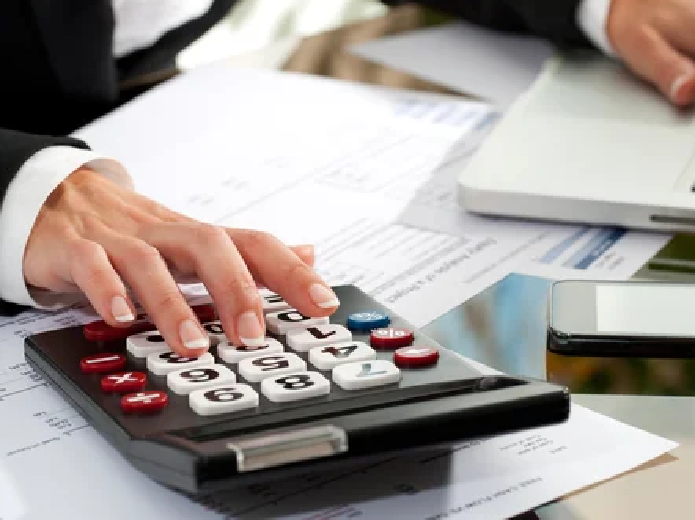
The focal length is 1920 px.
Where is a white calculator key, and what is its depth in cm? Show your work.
Pixel: (224, 399)
Endpoints: (191, 402), (258, 396)
Span in pixels = √((258 − 191)² + (402 − 396)²) = 67 px
Physical span ≈ 2.2 cm
Depth = focal length × physical span / span in pixels = 1920 × 2.2 / 67 = 63.0 cm
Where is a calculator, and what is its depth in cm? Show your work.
Pixel: (280, 395)
Endpoints: (30, 362), (568, 399)
Span in pixels = √((568 − 30)² + (399 − 362)²) = 539 px
Physical span ≈ 17.9 cm
Depth = focal length × physical span / span in pixels = 1920 × 17.9 / 539 = 63.8 cm
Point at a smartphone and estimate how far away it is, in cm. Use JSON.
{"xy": [692, 321], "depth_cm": 71.3}
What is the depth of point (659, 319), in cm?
71.4
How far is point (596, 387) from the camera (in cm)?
68.7
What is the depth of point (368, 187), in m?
0.861
